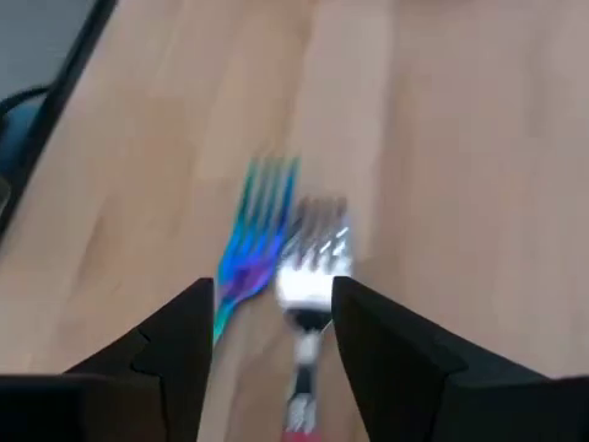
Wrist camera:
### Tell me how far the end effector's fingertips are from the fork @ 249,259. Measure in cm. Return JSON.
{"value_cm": 6.1}

